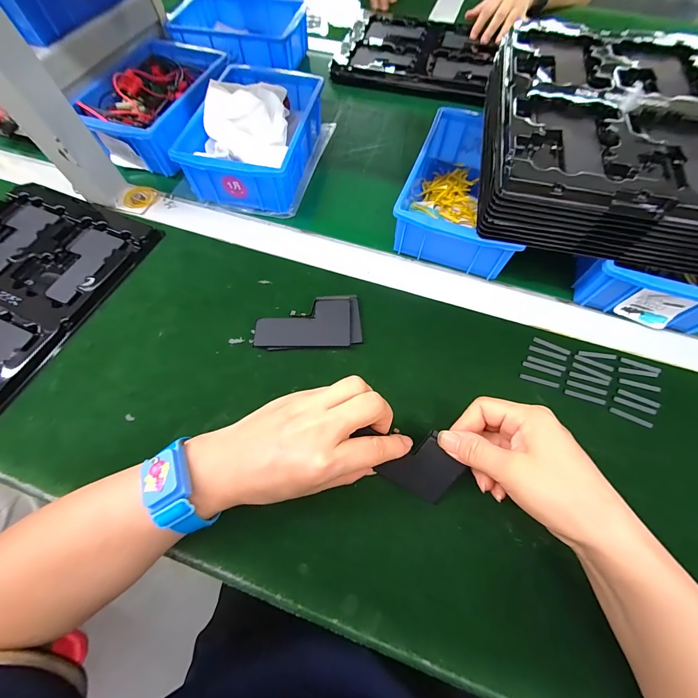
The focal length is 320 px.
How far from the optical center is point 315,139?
17.70 inches

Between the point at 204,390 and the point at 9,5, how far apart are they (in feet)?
1.477

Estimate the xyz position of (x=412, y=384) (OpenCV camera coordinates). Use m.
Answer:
(0.062, 0.034, 0.307)

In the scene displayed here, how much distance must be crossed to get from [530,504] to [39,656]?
1.072 feet

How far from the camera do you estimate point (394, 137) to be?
0.467 metres

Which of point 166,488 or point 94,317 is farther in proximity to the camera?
point 94,317

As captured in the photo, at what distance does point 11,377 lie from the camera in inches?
11.48

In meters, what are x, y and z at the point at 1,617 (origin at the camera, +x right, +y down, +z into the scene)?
(-0.210, 0.162, 0.191)

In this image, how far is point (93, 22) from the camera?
400mm

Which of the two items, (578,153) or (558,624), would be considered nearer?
(558,624)

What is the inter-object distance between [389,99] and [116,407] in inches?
23.01

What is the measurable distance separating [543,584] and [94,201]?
59.7 centimetres

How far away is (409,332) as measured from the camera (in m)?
0.327

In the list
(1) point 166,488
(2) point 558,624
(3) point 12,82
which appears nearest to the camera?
(1) point 166,488

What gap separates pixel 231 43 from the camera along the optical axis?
0.477 meters

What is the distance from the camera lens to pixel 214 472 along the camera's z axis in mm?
211

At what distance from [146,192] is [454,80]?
494 millimetres

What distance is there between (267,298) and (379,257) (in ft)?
0.450

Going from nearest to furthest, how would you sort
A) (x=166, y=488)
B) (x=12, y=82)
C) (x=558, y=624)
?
(x=166, y=488) → (x=558, y=624) → (x=12, y=82)

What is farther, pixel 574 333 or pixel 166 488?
pixel 574 333

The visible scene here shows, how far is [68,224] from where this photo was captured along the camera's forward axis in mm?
379

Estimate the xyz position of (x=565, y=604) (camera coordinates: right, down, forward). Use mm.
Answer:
(158, 187, 231)

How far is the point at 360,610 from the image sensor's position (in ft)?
0.753
